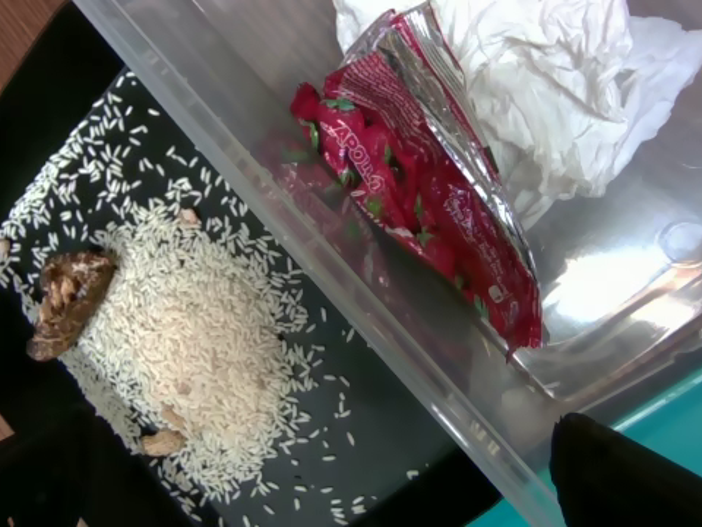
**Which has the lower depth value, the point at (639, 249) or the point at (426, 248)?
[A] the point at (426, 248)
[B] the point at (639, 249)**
[A] the point at (426, 248)

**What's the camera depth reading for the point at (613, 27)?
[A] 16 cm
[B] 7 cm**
[A] 16 cm

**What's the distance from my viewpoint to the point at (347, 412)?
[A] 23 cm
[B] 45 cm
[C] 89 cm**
[A] 23 cm

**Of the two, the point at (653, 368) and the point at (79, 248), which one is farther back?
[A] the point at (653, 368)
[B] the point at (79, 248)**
[B] the point at (79, 248)

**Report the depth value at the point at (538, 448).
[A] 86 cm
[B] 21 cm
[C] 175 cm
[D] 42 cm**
[B] 21 cm

